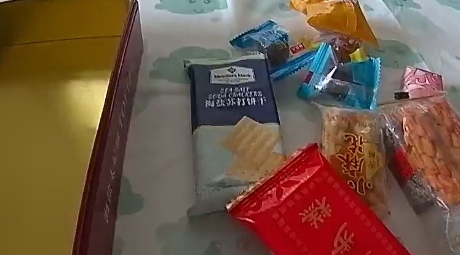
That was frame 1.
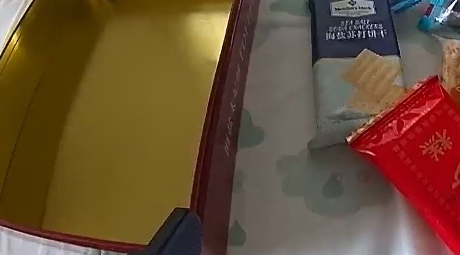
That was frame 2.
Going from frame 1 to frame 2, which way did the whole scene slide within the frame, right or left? right
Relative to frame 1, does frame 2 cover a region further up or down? down
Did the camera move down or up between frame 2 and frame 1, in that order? up
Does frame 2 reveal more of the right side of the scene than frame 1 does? no
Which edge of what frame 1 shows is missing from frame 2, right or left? right
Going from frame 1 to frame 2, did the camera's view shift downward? yes
